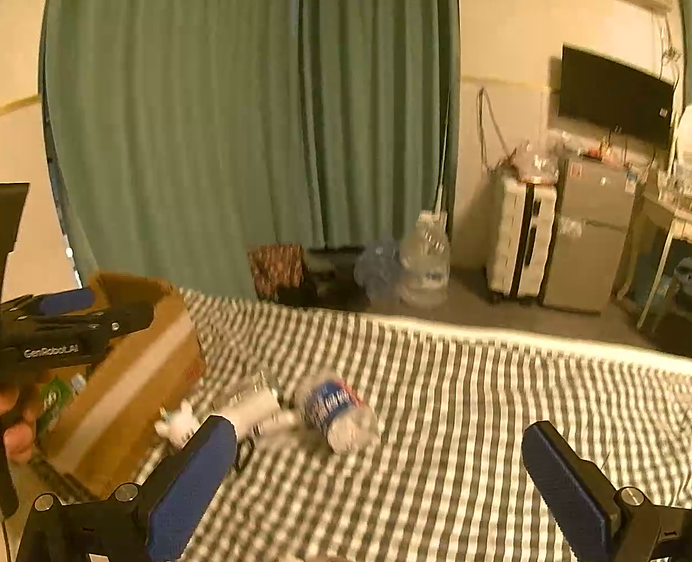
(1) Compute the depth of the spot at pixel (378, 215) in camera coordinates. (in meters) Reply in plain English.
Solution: The spot at pixel (378, 215) lies at roughly 2.1 m from the camera.
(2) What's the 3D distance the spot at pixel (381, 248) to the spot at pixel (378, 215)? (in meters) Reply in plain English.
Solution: The segment joining the spot at pixel (381, 248) and the spot at pixel (378, 215) has a length of 0.4 m.
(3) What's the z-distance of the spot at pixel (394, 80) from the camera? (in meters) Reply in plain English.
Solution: Relative to the camera, the spot at pixel (394, 80) sits at a depth of 1.7 m.
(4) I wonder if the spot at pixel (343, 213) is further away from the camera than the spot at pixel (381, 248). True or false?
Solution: True.
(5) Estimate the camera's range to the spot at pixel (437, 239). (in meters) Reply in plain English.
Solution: From the viewpoint of this photo, the spot at pixel (437, 239) is 1.5 m away.
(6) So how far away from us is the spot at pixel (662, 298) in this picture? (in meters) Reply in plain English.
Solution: The spot at pixel (662, 298) sits 1.2 m from the camera.
